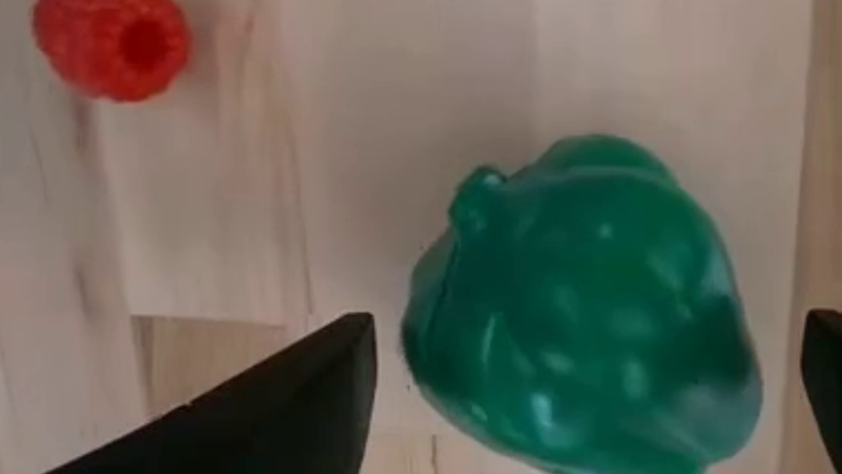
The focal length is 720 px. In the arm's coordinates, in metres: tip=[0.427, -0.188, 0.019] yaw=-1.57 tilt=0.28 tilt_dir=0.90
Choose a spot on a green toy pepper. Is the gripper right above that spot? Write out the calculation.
Green toy pepper: pixel (583, 339)
Spot straight below the gripper: (599, 339)
Error right in the picture: about 0.000 m
Error up in the picture: about 0.008 m
Picture right, in the arm's axes = (cos(yaw), sin(yaw)) = (cos(-1.57), sin(-1.57)) = (0.001, -1.000)
Picture up, in the arm's axes = (-sin(yaw), cos(yaw)) = (1.000, 0.001)
Move = error right * picture right + error up * picture up = 0.000 * (0.001, -1.000) + 0.008 * (1.000, 0.001) = (0.008, 0.000) m
Goal = tip + move = (0.427, -0.188) + (0.008, 0.000) = (0.435, -0.188) m
Length of the move = sqrt(0.008^2 + 0.000^2) = 0.008 m
Lined up (within 0.02 m)? 0.008 < 0.02, so yes
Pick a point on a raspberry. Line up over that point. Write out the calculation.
Raspberry: pixel (114, 34)
Spot straight below the gripper: (599, 339)
Error right in the picture: about -0.082 m
Error up in the picture: about 0.047 m
Picture right, in the arm's axes = (cos(yaw), sin(yaw)) = (cos(-1.57), sin(-1.57)) = (0.001, -1.000)
Picture up, in the arm's axes = (-sin(yaw), cos(yaw)) = (1.000, 0.001)
Move = error right * picture right + error up * picture up = -0.082 * (0.001, -1.000) + 0.047 * (1.000, 0.001) = (0.047, 0.082) m
Goal = tip + move = (0.427, -0.188) + (0.047, 0.082) = (0.474, -0.106) m
Length of the move = sqrt(0.047^2 + 0.082^2) = 0.095 m
Lined up before moving (within 0.02 m)? 0.095 >= 0.02, so no
